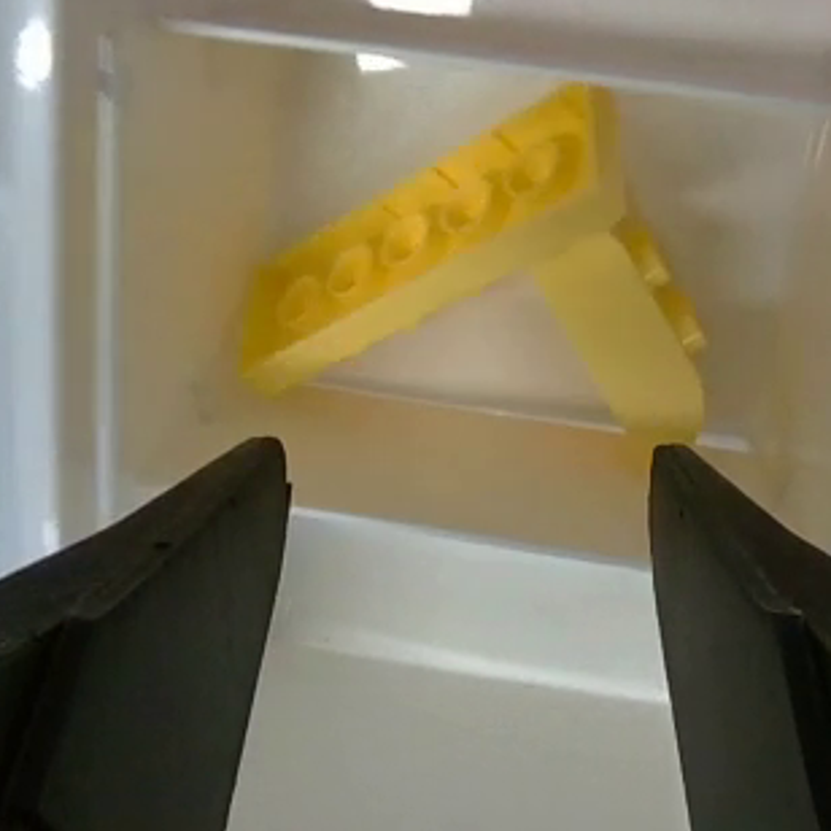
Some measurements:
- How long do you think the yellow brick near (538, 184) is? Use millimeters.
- 94mm, roughly.
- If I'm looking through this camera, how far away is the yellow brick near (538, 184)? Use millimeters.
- About 203mm from the camera.
